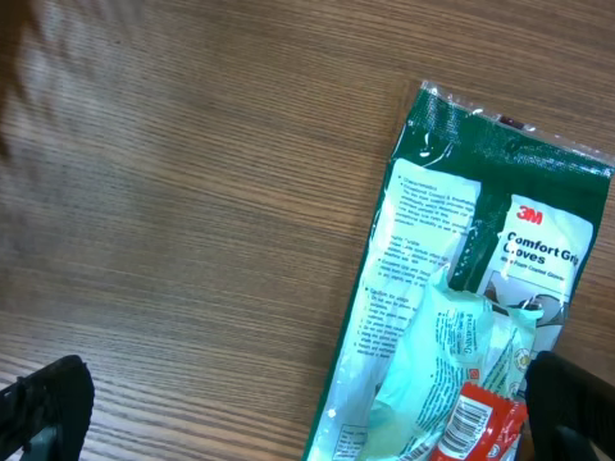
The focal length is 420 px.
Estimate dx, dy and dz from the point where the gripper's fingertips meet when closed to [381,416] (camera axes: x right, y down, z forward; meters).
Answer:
(0.040, 0.067, 0.130)

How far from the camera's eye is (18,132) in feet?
0.78

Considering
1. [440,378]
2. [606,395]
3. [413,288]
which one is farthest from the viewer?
[413,288]

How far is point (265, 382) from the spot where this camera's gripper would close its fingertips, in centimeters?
16.7

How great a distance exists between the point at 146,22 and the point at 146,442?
0.25m

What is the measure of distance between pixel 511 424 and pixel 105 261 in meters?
0.23

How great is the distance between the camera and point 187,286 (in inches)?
9.69

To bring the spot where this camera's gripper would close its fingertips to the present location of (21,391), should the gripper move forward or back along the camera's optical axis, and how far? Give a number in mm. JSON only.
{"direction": "back", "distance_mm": 22}

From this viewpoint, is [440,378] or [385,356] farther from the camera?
[385,356]

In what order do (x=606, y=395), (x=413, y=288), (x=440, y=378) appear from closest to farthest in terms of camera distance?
(x=606, y=395) → (x=440, y=378) → (x=413, y=288)

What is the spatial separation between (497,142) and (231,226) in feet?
0.54

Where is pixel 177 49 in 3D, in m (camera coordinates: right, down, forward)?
(-0.076, -0.106, 0.242)

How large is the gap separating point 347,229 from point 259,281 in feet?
0.20

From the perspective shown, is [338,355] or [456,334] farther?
[338,355]

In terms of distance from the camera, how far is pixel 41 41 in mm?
238

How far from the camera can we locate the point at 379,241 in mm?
238

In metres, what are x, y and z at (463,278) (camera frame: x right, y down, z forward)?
(0.091, 0.028, 0.241)

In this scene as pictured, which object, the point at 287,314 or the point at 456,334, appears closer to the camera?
the point at 456,334

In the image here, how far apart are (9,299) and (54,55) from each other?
5.65 inches

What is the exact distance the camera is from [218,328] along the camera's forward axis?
0.813 ft

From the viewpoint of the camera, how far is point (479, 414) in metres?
0.19

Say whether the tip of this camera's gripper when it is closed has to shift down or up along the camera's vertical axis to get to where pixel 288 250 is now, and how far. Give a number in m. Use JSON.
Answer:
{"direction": "up", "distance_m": 0.022}

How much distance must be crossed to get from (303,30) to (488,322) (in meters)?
0.20

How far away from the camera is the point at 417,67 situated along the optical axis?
0.25 meters

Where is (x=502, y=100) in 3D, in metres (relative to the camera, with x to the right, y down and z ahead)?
(0.120, -0.080, 0.254)

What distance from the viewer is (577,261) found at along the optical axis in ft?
0.81

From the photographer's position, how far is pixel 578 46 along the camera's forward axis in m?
0.26
